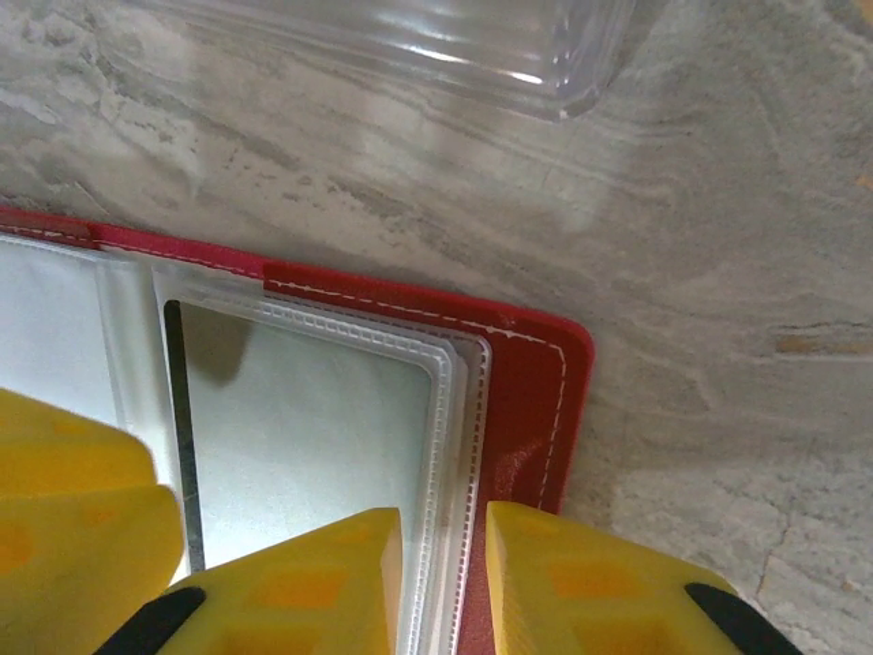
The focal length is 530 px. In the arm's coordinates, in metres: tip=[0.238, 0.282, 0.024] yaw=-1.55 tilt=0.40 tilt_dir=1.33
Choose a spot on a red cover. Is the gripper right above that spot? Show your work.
Red cover: pixel (534, 396)
Spot straight below the gripper: (453, 513)
Gap right in the picture: about 0.014 m
Gap up in the picture: about 0.026 m
Picture right, in the arm's axes = (cos(yaw), sin(yaw)) = (cos(-1.55), sin(-1.55)) = (0.021, -1.000)
Picture up, in the arm's axes = (-sin(yaw), cos(yaw)) = (1.000, 0.021)
Move = gap right * picture right + gap up * picture up = 0.014 * (0.021, -1.000) + 0.026 * (1.000, 0.021) = (0.026, -0.013) m
Target = tip + move = (0.238, 0.282) + (0.026, -0.013) = (0.264, 0.269) m
Length of the move = sqrt(0.026^2 + (-0.013)^2) = 0.029 m
Lined up (within 0.02 m)? 0.029 >= 0.02, so no
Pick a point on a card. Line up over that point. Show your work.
Card: pixel (314, 437)
Spot straight below the gripper: (453, 513)
Gap right in the picture: about -0.028 m
Gap up in the picture: about 0.012 m
Picture right, in the arm's axes = (cos(yaw), sin(yaw)) = (cos(-1.55), sin(-1.55)) = (0.021, -1.000)
Picture up, in the arm's axes = (-sin(yaw), cos(yaw)) = (1.000, 0.021)
Move = gap right * picture right + gap up * picture up = -0.028 * (0.021, -1.000) + 0.012 * (1.000, 0.021) = (0.011, 0.028) m
Target = tip + move = (0.238, 0.282) + (0.011, 0.028) = (0.249, 0.310) m
Length of the move = sqrt(0.011^2 + 0.028^2) = 0.030 m
Lined up before the move (within 0.02 m)? 0.030 >= 0.02, so no
